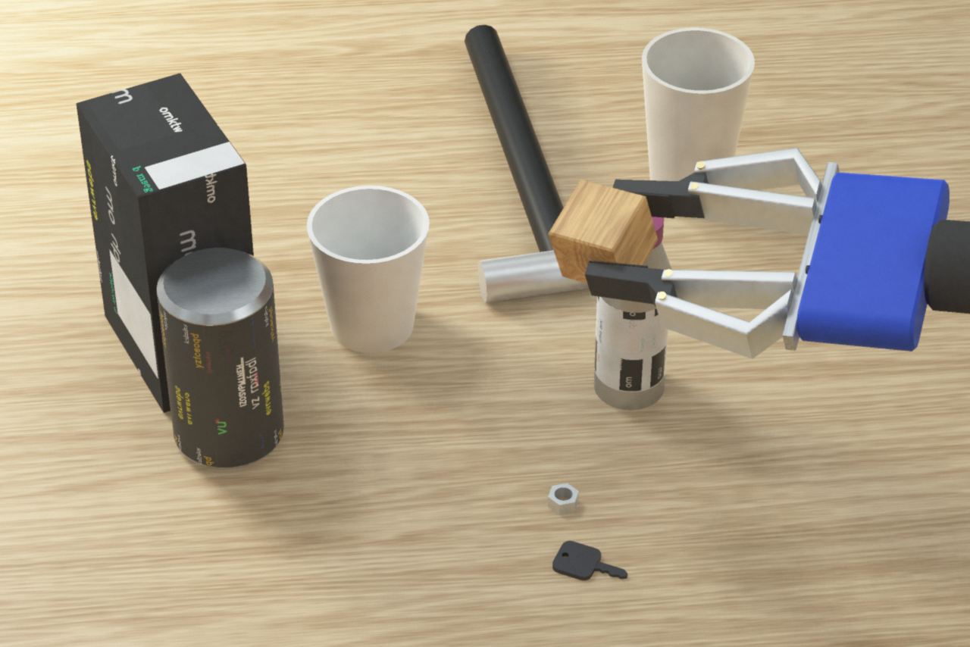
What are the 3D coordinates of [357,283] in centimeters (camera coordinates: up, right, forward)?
(2.4, -7.7, 148.2)

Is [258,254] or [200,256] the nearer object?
[200,256]

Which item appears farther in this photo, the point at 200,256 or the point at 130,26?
the point at 130,26

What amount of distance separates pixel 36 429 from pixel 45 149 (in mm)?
278

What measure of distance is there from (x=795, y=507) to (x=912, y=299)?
21.1 cm

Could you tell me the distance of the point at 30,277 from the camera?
5.200ft

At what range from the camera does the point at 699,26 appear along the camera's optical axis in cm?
179.7

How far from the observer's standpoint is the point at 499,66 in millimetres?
1716

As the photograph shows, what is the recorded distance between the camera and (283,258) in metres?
1.599

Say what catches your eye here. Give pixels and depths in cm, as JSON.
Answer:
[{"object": "can", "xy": [221, 357], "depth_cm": 139.1}, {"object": "key", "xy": [583, 562], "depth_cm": 139.5}]

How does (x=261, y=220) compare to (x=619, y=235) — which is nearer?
(x=619, y=235)

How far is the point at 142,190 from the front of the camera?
4.534ft

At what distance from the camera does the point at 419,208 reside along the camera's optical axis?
1.506m

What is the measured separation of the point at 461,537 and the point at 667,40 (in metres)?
0.384

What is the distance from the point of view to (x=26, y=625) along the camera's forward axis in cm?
136.3

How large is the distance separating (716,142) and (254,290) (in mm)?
356

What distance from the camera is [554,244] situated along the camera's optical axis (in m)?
1.341

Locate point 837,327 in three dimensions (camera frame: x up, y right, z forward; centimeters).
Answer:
(-0.2, 18.2, 126.8)
